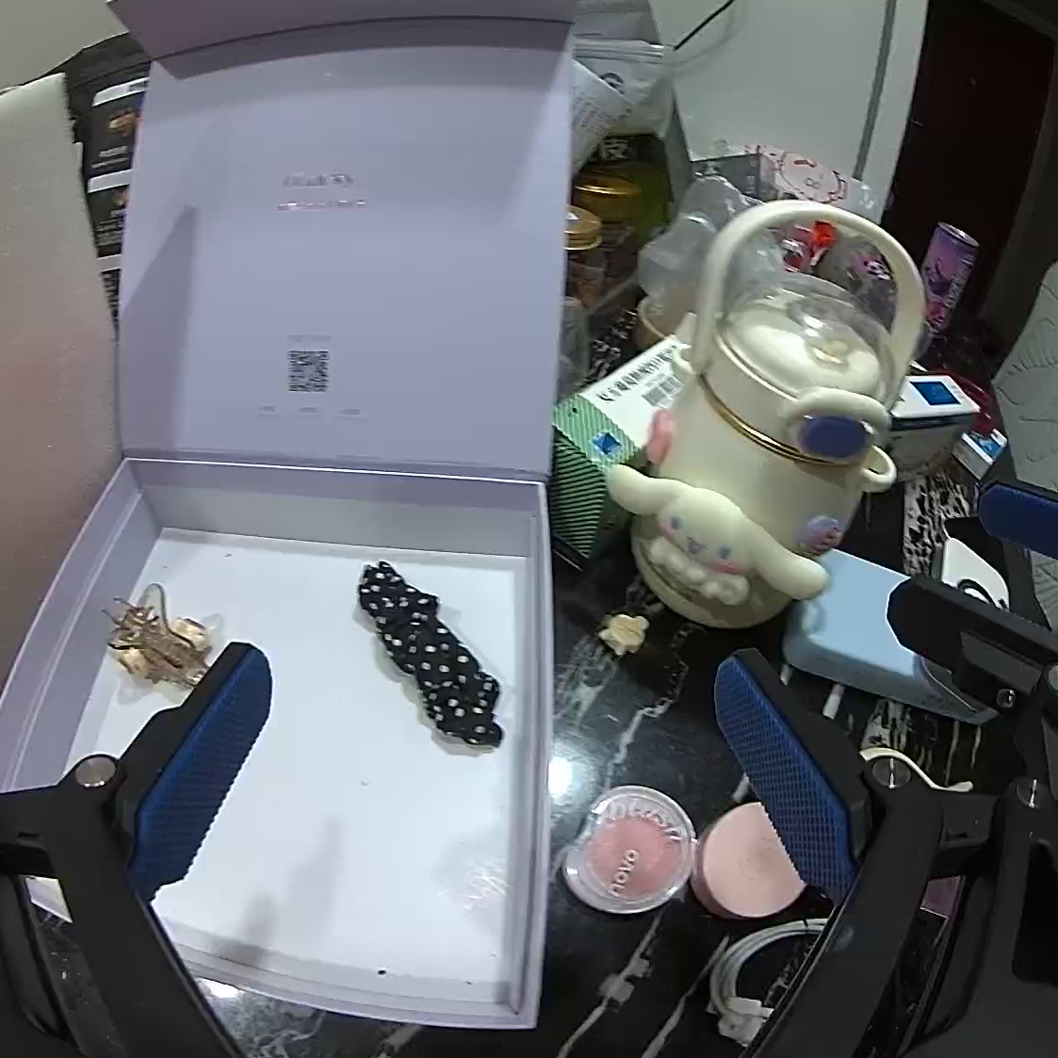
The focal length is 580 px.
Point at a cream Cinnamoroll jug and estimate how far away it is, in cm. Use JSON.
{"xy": [765, 456], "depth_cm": 19.6}
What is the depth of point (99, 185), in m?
0.24
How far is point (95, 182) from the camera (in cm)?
24.0
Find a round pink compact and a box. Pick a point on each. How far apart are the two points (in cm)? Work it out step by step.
Round pink compact: pixel (629, 860), depth: about 18.8 cm
Box: pixel (603, 422), depth: about 26.4 cm
Difference in the image plane: about 17.6 cm
Depth difference = 26.4 - 18.8 = 7.6 cm
Straight-line distance = sqrt(difference in the image plane^2 + depth difference^2) = sqrt(17.6^2 + 7.6^2) = 19.2 cm
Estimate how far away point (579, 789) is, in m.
0.22
